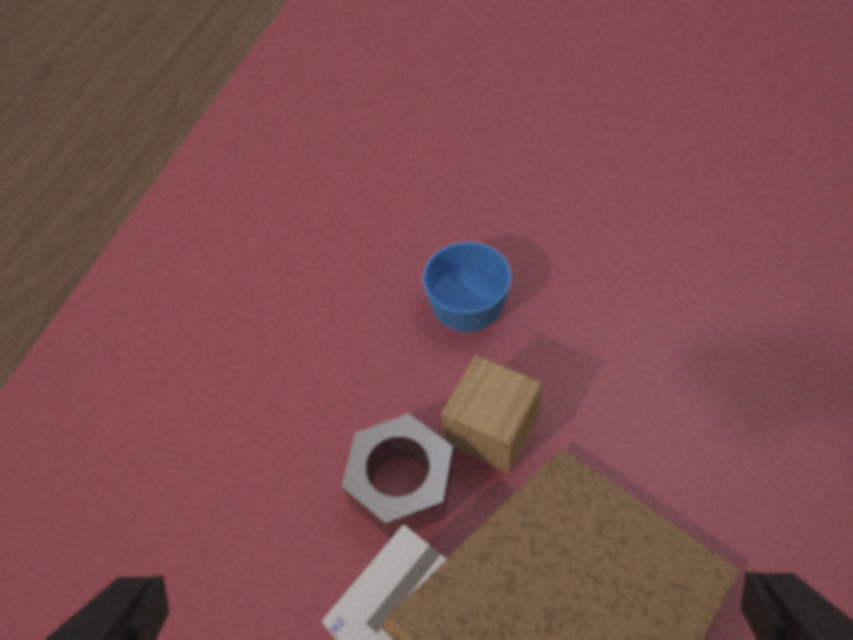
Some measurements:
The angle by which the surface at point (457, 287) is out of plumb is 90 degrees.
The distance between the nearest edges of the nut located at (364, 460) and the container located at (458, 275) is 52 millimeters.
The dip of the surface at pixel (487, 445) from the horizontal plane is 90 degrees.
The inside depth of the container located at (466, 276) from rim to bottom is 15 millimeters.
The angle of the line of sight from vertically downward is 34 degrees.
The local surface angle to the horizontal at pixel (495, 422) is 0 degrees.
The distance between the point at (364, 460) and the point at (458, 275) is 106 millimeters.
